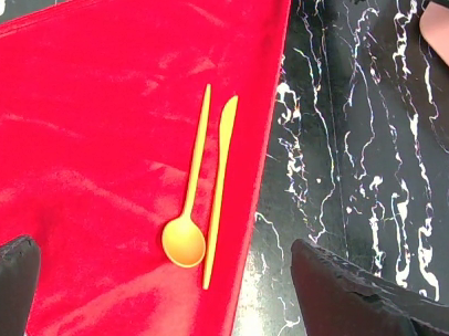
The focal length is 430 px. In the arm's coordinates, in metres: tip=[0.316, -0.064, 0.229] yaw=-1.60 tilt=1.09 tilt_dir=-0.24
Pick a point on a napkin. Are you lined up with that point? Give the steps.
Napkin: pixel (83, 133)
Going straight down, the gripper lands at: (70, 261)
Error right in the picture: about 0.005 m
Error up in the picture: about 0.107 m
Picture right, in the arm's axes = (cos(yaw), sin(yaw)) = (cos(-1.60), sin(-1.60)) = (-0.029, -1.000)
Picture up, in the arm's axes = (-sin(yaw), cos(yaw)) = (1.000, -0.029)
Move = error right * picture right + error up * picture up = 0.005 * (-0.029, -1.000) + 0.107 * (1.000, -0.029) = (0.107, -0.008) m
Target = tip + move = (0.316, -0.064) + (0.107, -0.008) = (0.423, -0.072) m
Distance to move = sqrt(0.107^2 + (-0.008)^2) = 0.107 m
Lined up (within 0.02 m)? 0.107 >= 0.02, so no
